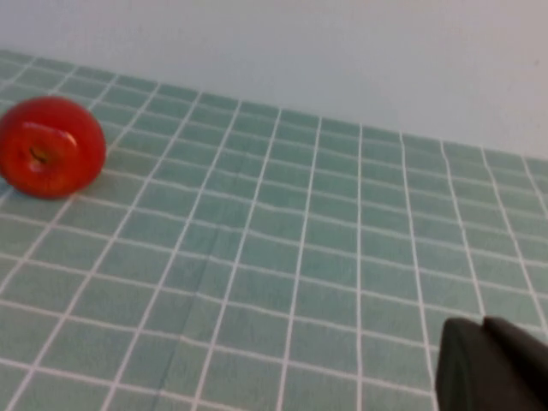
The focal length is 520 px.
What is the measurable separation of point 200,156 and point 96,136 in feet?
0.41

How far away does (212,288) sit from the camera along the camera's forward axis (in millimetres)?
383

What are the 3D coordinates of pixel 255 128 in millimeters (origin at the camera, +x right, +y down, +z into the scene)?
(-13, -92, 573)

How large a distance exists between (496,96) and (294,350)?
397 millimetres

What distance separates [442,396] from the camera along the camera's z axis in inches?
4.44

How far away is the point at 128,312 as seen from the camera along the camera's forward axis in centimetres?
35.2

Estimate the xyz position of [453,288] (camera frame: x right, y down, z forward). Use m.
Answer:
(0.154, 0.064, 0.430)

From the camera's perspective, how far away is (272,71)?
23.46 inches

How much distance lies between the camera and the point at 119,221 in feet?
1.38

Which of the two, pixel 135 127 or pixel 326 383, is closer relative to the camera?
pixel 326 383

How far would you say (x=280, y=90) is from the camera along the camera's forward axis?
610mm

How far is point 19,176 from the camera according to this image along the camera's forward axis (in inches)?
15.44

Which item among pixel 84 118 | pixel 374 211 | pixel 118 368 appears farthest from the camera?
pixel 374 211

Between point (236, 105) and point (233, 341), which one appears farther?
point (236, 105)

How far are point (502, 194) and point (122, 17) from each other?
45.6 cm

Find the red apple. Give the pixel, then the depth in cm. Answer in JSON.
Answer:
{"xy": [50, 145], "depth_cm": 38.6}

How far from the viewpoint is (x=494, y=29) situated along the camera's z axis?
53.5cm

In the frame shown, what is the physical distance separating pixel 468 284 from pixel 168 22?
41.2cm
